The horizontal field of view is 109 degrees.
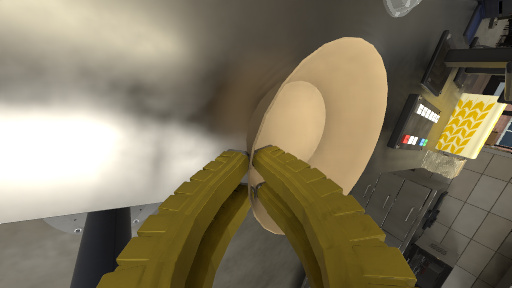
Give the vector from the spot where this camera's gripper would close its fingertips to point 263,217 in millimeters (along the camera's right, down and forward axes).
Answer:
(9, 41, 17)

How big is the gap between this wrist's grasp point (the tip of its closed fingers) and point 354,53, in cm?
13.5

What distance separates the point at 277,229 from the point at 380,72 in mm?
184

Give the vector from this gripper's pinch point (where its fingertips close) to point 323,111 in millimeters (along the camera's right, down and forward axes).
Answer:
(89, -66, 92)

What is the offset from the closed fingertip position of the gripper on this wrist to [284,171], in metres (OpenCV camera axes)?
(0.018, -0.008, -0.040)

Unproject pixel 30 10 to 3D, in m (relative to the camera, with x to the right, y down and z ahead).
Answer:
(-0.166, -0.098, 0.135)

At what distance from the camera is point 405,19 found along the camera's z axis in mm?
420

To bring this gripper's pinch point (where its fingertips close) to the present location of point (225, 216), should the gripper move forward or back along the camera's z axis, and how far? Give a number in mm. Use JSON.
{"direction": "back", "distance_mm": 26}

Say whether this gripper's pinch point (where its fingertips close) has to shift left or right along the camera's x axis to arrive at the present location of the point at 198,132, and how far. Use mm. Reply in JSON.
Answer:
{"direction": "left", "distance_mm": 73}

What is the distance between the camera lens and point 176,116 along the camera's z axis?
0.712ft

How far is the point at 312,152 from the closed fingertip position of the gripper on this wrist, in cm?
13.8

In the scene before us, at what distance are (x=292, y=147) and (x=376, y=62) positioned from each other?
0.119 meters

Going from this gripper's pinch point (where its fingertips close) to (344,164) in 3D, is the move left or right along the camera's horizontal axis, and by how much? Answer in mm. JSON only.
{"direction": "right", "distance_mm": 120}

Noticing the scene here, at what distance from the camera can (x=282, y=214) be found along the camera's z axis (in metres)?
0.116

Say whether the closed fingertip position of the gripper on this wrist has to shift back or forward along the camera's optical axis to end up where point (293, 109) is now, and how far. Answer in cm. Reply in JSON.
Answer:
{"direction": "forward", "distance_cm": 6.0}

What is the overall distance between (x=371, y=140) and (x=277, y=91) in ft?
0.584

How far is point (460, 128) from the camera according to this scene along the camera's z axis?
0.958 m

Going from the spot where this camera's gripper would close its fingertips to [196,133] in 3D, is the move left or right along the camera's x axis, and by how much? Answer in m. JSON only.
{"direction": "left", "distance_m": 0.075}

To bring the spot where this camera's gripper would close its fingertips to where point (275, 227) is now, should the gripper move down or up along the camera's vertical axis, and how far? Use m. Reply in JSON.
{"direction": "down", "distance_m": 0.056}

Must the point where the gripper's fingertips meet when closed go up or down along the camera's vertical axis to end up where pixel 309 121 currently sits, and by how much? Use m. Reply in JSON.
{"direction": "up", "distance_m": 0.052}
